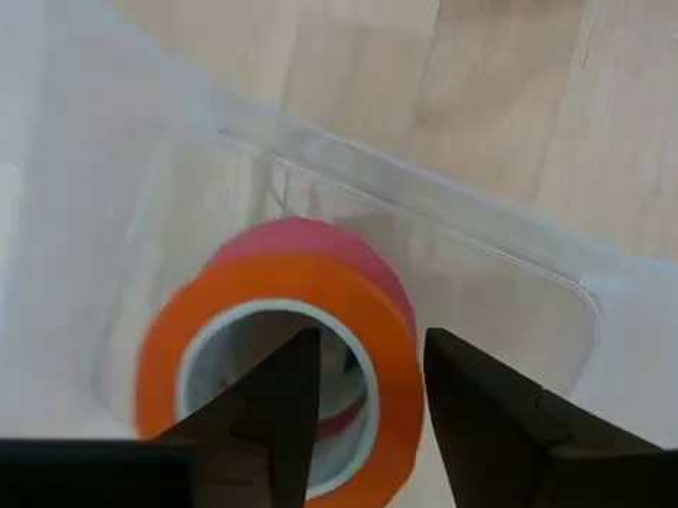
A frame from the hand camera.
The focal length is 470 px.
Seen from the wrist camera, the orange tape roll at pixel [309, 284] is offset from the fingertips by 1.4 centimeters to the left.
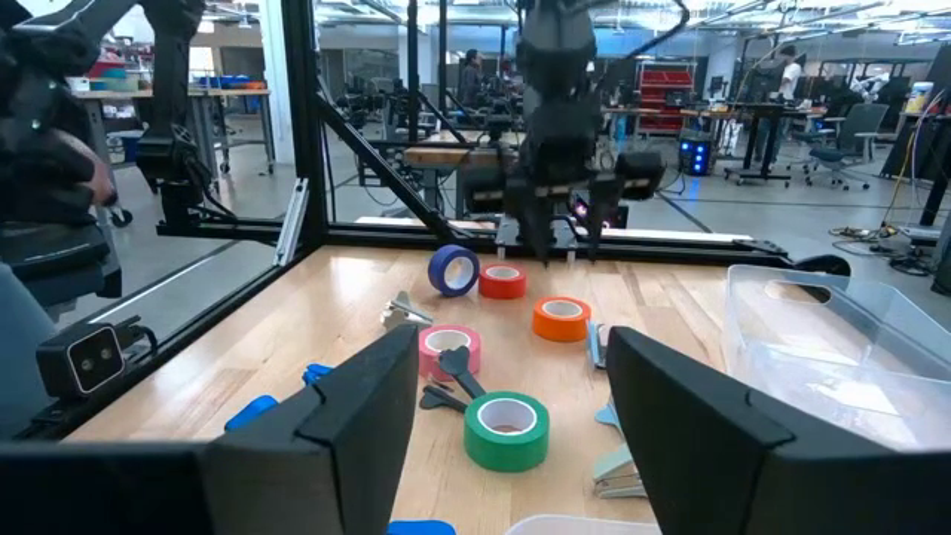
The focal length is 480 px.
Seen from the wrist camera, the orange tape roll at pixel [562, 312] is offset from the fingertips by 8.3 centimeters to the right.
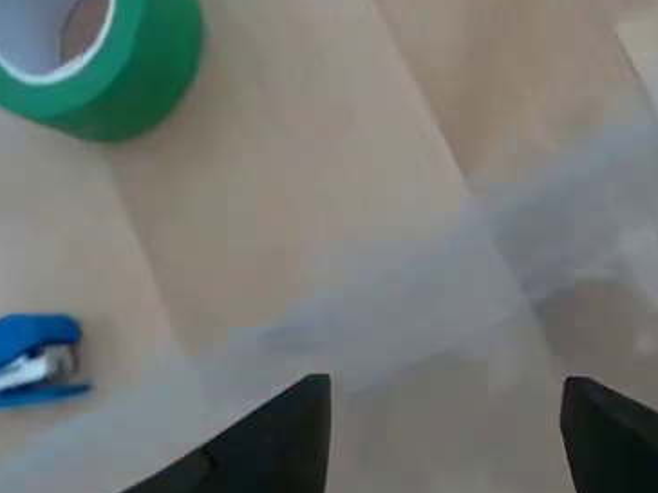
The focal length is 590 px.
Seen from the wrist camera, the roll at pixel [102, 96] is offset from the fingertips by 8.8 centimeters to the left.
